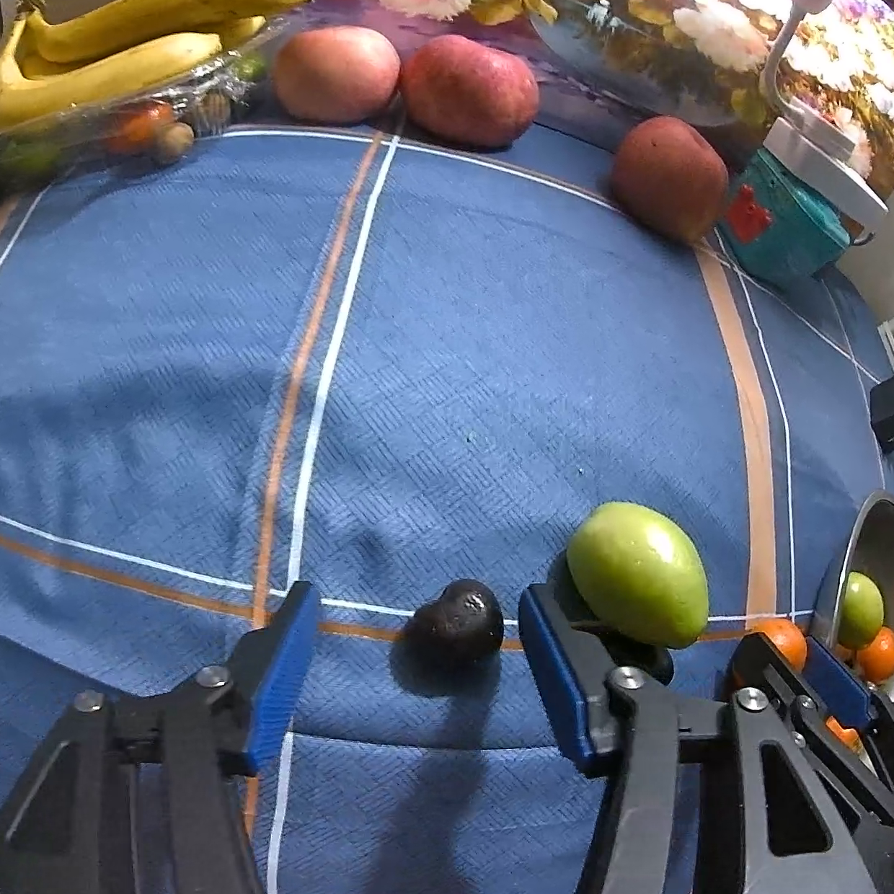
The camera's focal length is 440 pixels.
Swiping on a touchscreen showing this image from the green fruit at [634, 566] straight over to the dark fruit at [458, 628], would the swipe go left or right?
left

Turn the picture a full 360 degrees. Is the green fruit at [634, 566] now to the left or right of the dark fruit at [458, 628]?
right

